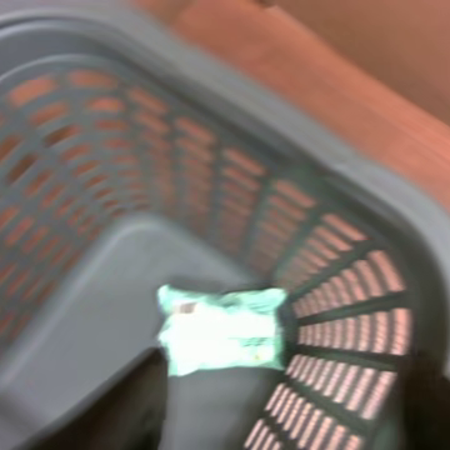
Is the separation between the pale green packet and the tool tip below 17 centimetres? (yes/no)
No

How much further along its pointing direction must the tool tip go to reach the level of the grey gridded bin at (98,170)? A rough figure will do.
24 centimetres

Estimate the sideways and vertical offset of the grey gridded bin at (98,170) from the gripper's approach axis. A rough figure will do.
Left: 15 centimetres, down: 3 centimetres

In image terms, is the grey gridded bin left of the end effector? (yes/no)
Yes

